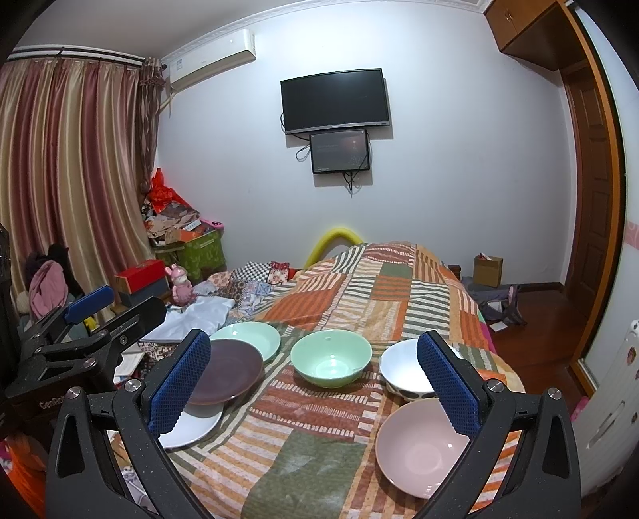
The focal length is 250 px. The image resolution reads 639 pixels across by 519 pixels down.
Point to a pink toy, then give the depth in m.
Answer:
[181, 286], 1.146 m

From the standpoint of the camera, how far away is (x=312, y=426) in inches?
12.00

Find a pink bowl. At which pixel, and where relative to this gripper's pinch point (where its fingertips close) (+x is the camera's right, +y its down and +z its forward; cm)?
(419,447), offset (14.1, 20.5, 10.8)

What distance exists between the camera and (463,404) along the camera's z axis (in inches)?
2.59

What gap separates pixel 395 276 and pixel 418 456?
1.961 feet

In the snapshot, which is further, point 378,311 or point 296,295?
point 296,295

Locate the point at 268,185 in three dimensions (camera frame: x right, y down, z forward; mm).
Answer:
(-335, -611, 1798)

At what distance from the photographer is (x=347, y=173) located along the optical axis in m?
1.634

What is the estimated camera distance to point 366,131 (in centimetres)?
143.9

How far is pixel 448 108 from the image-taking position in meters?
1.275

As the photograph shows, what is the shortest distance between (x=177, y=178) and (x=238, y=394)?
2.215 meters

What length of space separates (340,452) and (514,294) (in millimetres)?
1577

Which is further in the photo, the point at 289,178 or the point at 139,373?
the point at 289,178

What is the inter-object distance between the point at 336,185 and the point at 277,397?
1548mm

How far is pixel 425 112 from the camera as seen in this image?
4.373 feet

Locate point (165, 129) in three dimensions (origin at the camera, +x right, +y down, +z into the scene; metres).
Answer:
(-1.417, -1.307, 1.813)

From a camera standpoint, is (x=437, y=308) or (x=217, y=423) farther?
(x=437, y=308)

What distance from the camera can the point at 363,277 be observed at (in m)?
0.787

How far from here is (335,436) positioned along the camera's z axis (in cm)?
28.2
